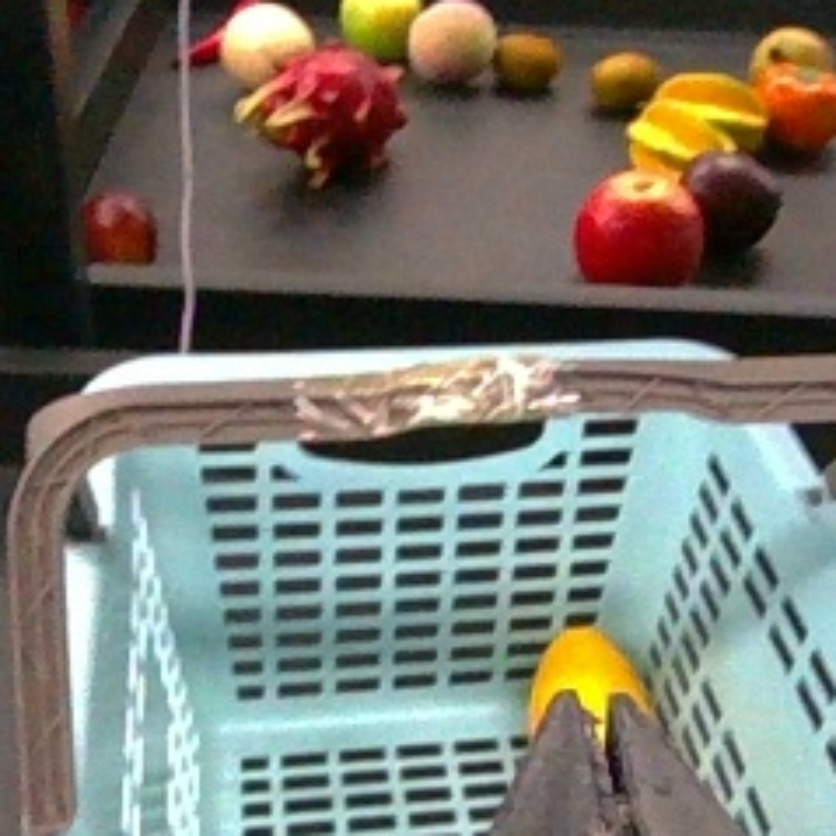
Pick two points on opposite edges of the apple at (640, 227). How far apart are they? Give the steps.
True size ≈ 9.6 cm
Endpoints: (575, 227), (704, 227)
Size in the image = 704 - 575 = 129 px
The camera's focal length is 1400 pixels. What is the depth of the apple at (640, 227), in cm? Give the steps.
Depth = focal length * true size / size in the image = 1400 * 9.6 / 129 = 104.2 cm
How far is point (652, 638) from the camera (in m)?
0.670
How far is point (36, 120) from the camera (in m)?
0.803
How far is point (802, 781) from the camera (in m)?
0.523
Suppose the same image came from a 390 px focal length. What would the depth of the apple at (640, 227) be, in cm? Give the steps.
Depth = focal length * true size / size in the image = 390 * 9.6 / 129 = 29.0 cm
